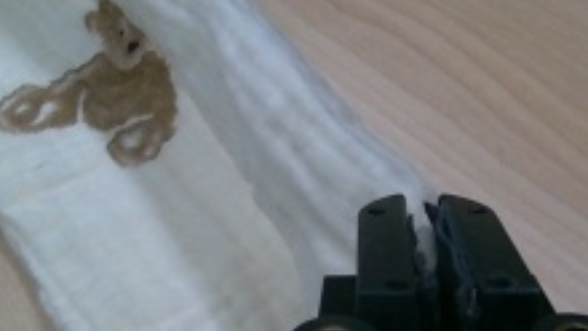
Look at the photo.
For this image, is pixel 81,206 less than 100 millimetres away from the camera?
no

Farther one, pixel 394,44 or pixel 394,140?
pixel 394,44

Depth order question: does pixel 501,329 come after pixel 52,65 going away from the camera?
no

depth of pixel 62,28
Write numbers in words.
two hundred forty-seven millimetres

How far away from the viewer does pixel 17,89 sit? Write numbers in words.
two hundred twenty-nine millimetres

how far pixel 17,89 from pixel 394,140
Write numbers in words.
one hundred thirty-nine millimetres

